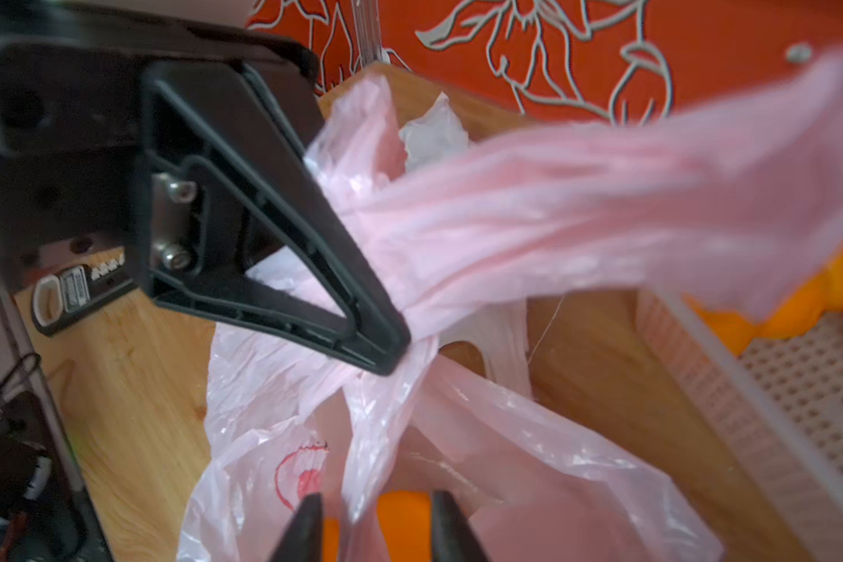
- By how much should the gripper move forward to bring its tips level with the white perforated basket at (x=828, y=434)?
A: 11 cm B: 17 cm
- B: 17 cm
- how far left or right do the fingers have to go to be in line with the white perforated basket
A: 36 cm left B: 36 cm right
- B: 36 cm right
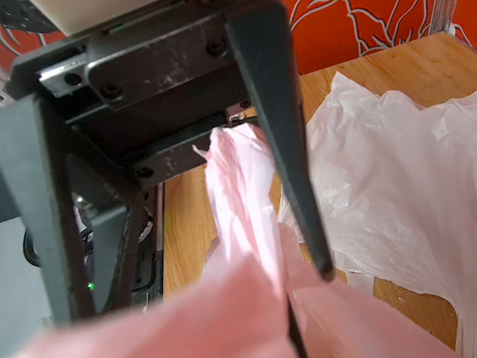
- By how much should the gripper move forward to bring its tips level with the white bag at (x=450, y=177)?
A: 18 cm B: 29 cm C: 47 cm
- B: 29 cm
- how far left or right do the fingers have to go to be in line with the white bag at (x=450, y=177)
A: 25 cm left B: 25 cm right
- B: 25 cm right
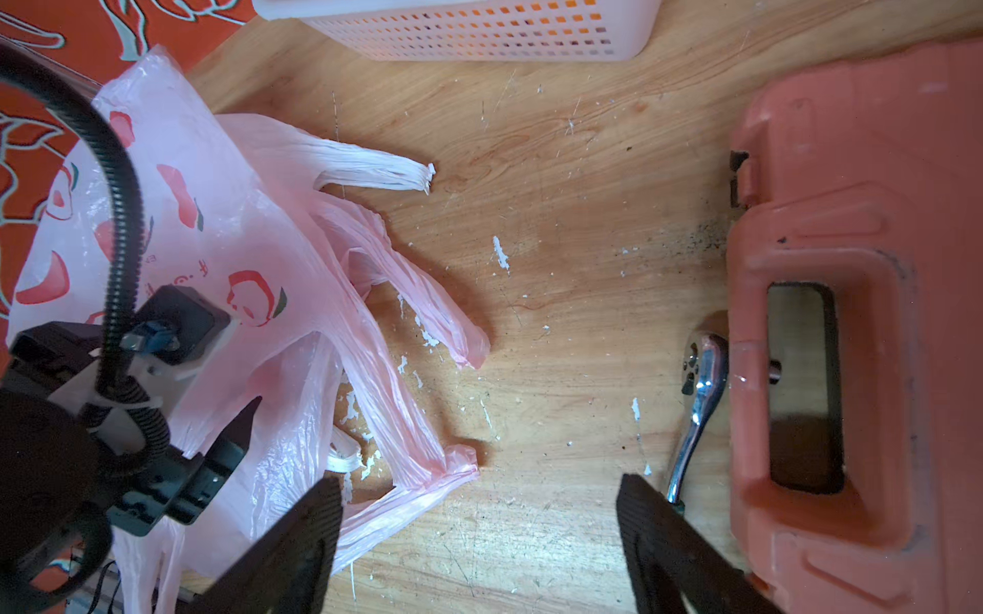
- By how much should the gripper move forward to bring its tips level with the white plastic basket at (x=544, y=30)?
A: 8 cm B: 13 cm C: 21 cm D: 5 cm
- C: 21 cm
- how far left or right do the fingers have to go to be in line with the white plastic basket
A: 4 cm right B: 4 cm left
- A: 4 cm right
